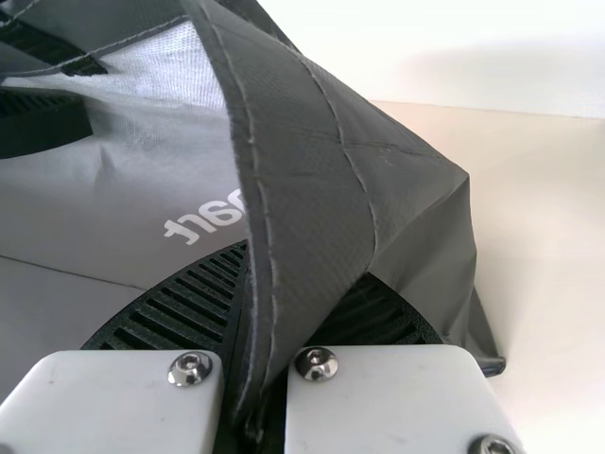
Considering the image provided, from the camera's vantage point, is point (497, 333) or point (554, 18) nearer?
point (554, 18)

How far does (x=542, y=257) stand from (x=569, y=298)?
45mm

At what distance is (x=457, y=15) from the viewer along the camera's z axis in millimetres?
355

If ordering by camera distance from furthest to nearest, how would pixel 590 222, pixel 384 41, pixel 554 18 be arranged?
pixel 384 41, pixel 590 222, pixel 554 18

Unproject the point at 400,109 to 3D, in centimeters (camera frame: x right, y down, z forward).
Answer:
(13.9, -16.8, 53.0)

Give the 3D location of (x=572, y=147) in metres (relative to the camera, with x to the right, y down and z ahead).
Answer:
(0.291, -0.086, 0.397)

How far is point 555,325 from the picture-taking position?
0.34 meters

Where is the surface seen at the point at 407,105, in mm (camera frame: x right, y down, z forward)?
(149, -172, 526)

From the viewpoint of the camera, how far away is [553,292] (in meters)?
0.35

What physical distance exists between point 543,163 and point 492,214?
7.8 centimetres

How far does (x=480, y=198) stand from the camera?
1.397 ft

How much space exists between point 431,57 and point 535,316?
0.30 metres

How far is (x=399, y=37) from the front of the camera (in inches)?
16.38

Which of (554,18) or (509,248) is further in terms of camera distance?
(509,248)

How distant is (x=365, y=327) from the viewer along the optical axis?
0.08m

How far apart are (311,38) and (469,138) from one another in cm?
24.1

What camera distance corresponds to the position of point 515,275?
378 mm

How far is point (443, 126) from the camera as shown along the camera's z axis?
484 millimetres

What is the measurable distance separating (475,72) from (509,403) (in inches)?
13.52

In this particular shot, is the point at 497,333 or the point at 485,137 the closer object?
the point at 497,333

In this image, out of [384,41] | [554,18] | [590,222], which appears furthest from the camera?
[384,41]

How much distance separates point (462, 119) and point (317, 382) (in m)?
0.49

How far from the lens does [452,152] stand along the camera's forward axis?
0.47 metres
